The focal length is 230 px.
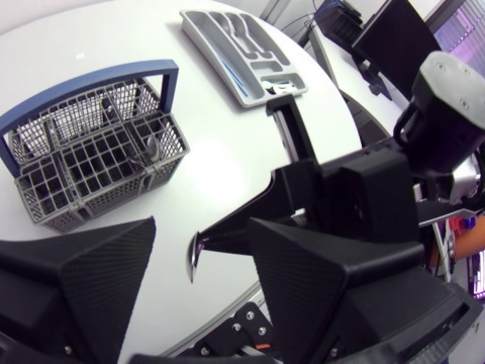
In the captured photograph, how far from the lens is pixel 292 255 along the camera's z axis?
72 mm

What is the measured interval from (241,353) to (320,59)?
1.24m

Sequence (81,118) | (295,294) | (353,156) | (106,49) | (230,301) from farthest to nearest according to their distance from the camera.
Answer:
1. (106,49)
2. (230,301)
3. (81,118)
4. (353,156)
5. (295,294)

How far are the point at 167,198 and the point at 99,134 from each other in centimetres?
17.0

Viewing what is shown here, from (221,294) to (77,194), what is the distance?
0.28m

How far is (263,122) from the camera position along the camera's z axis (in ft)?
1.78

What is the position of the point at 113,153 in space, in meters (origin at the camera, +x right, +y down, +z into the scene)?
(-0.154, -0.034, 0.243)

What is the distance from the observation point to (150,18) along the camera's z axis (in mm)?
513

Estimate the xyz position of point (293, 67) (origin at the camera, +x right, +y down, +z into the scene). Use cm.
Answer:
(17.3, -35.3, 64.6)

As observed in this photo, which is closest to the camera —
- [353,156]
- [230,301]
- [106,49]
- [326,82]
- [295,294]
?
[295,294]

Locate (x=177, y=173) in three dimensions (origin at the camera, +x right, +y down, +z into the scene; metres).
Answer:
(-0.116, -0.015, 0.396)

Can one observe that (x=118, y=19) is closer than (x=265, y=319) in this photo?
No

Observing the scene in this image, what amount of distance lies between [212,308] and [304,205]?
0.29 m

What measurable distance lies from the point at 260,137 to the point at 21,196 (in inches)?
18.45

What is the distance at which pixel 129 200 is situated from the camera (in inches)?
13.16

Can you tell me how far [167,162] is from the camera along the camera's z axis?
0.27 m

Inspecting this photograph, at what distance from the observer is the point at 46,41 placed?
1.090 ft

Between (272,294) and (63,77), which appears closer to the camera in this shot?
(272,294)

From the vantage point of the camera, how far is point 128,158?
24.3 cm

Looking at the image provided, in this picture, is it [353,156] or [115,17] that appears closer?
[353,156]

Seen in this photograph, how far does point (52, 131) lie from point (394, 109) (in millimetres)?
1630

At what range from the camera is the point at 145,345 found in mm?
270

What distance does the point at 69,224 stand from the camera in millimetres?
247
